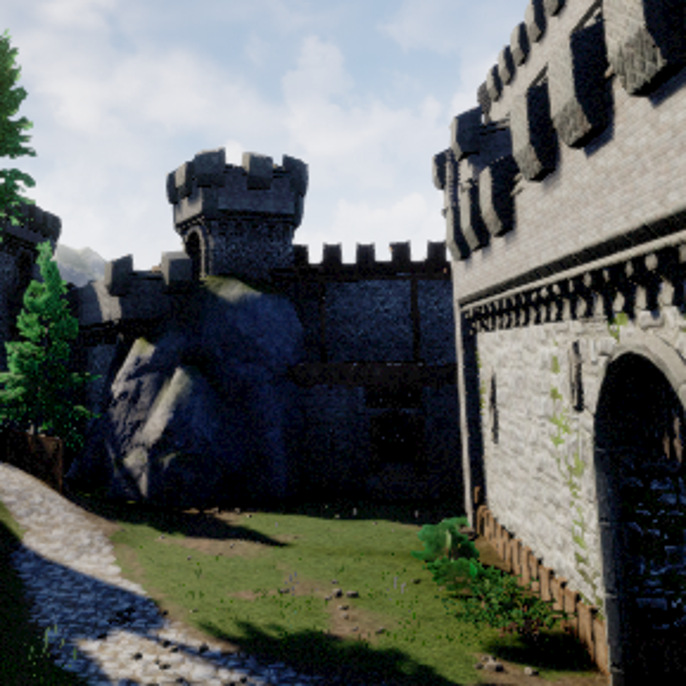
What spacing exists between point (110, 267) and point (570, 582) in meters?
27.6

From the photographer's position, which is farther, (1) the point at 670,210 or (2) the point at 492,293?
(2) the point at 492,293

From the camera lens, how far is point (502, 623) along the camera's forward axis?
60.0ft

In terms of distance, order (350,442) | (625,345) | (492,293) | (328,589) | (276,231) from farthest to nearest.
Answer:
(276,231) > (350,442) > (492,293) > (328,589) > (625,345)

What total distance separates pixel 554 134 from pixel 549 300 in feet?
13.5

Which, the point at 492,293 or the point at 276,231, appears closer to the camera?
the point at 492,293

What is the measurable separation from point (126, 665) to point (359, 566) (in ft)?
32.3

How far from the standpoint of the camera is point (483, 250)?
24.9 m

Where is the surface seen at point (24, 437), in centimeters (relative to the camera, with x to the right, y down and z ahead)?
(-1428, 423, 3308)

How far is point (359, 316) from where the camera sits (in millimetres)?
44503

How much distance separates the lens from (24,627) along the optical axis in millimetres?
18516

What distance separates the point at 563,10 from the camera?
1365 inches

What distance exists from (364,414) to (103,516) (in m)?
13.4

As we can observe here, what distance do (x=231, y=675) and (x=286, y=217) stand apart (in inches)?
1159

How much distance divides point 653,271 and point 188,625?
13.3m

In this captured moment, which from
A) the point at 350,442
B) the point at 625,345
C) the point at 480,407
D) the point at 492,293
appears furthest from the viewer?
the point at 350,442

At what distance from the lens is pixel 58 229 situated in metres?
57.7

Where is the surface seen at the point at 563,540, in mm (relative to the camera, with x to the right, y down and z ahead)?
(5087, 4546, 20411)

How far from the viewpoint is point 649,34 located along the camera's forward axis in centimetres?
1102

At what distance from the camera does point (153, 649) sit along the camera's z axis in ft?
57.9

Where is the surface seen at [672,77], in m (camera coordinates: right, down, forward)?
(4.68, -3.91, 11.48)

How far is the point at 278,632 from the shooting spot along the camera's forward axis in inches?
753
